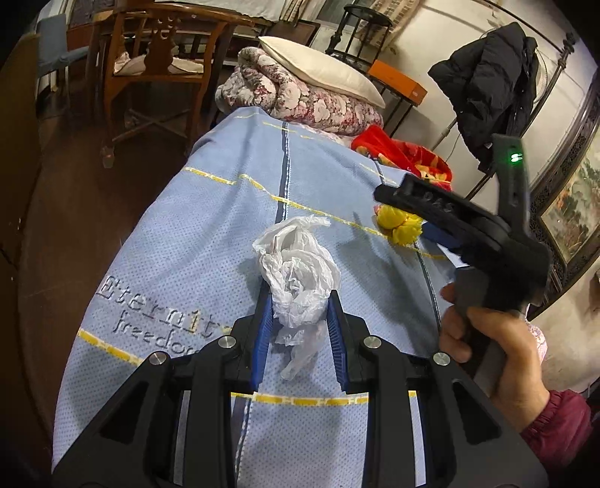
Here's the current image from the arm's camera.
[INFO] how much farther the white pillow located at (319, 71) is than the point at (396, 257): 0.536 m
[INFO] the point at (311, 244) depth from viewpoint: 0.133 m
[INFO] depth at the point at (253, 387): 0.064 m
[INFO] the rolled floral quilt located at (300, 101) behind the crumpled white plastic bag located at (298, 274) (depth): 0.626 m
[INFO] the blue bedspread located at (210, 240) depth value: 0.150 m
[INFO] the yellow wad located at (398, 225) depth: 0.227 m
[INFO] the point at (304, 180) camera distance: 0.240 m
